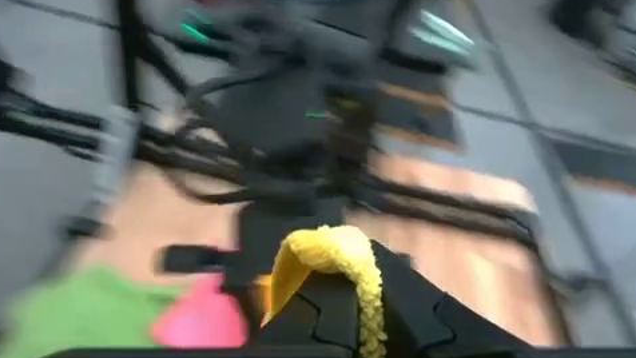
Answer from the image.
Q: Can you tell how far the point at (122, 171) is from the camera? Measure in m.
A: It's roughly 0.687 meters from the lens.
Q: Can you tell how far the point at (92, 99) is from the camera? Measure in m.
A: It's roughly 2.026 meters from the lens.
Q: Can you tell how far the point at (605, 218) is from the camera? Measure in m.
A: It's roughly 2.299 meters from the lens.
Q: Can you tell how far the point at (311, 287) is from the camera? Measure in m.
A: It's roughly 0.077 meters from the lens.
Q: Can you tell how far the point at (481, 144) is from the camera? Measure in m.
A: It's roughly 2.574 meters from the lens.
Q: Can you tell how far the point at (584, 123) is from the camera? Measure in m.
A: It's roughly 3.011 meters from the lens.
